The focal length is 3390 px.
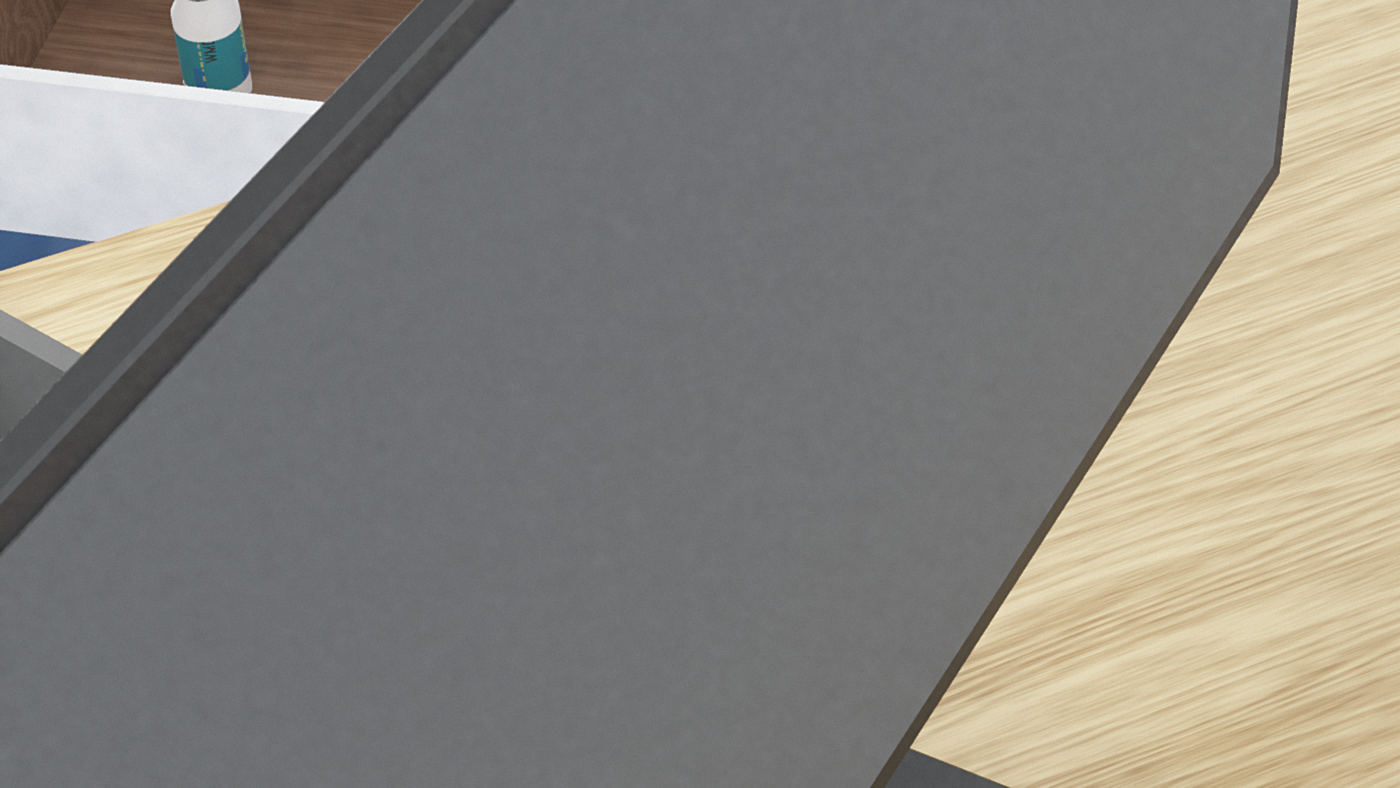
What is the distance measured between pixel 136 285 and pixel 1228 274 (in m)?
0.396

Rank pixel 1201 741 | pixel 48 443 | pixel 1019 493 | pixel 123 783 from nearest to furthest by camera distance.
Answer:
pixel 48 443 < pixel 123 783 < pixel 1019 493 < pixel 1201 741

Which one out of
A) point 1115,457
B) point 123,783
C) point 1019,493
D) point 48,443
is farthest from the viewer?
point 1115,457

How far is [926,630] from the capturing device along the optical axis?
0.907 m

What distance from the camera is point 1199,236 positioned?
3.375 ft

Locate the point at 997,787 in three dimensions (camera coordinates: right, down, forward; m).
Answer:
(0.091, 0.121, 1.043)

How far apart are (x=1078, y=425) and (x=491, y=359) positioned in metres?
0.392

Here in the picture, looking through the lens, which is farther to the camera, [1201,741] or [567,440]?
[1201,741]

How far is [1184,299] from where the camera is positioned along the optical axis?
3.402ft

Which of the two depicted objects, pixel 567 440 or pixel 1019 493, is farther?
pixel 1019 493

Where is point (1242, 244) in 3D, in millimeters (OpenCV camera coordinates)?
(197, -54, 1230)

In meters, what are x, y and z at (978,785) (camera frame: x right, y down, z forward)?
(0.086, 0.120, 1.044)

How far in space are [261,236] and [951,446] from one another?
1.230ft

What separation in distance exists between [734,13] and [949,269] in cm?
18.1

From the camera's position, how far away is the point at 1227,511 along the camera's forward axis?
44.71 inches

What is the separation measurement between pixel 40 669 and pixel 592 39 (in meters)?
0.165

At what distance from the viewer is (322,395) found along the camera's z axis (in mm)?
560

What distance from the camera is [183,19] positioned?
90.52 inches

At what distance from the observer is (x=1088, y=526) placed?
3.717 feet

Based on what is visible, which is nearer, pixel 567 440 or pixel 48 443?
pixel 48 443

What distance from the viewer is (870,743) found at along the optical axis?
89.5cm

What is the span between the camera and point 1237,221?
1.066m

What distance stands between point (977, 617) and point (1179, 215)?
14.2 cm
